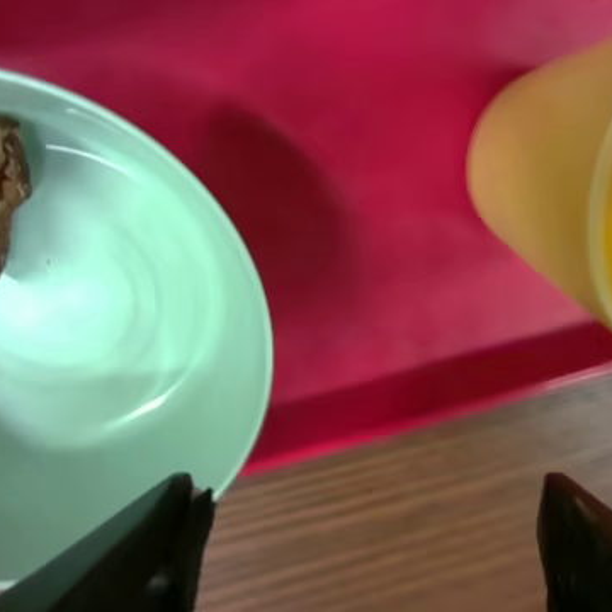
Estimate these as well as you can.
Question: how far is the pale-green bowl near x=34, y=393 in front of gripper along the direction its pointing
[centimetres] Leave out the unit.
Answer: 6.7

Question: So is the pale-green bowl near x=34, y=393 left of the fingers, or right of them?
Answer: left

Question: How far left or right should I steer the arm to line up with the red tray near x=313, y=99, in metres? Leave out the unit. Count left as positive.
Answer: +0.017

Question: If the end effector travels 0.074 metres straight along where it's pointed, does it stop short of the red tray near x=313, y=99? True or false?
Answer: True.

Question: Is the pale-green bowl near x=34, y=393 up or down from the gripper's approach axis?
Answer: down

